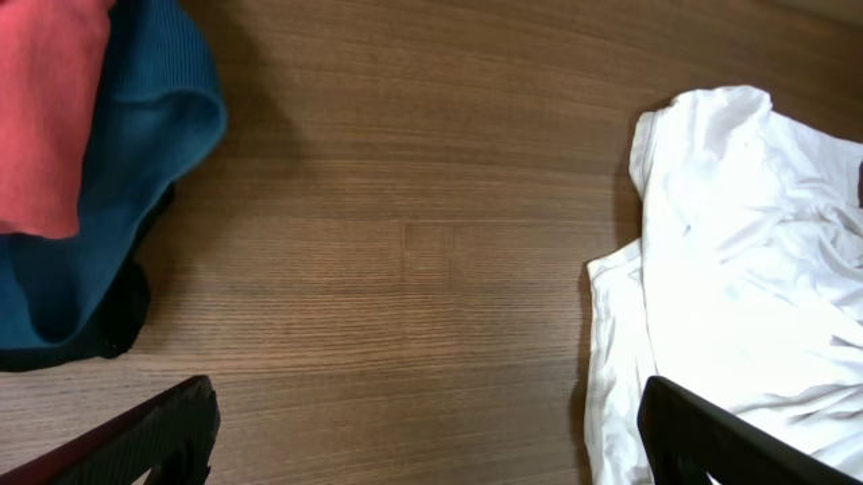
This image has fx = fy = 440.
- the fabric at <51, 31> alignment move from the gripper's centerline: left 134mm, then up 72mm
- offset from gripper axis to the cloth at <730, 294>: right 275mm, then down 146mm
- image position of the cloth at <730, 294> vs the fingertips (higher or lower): higher
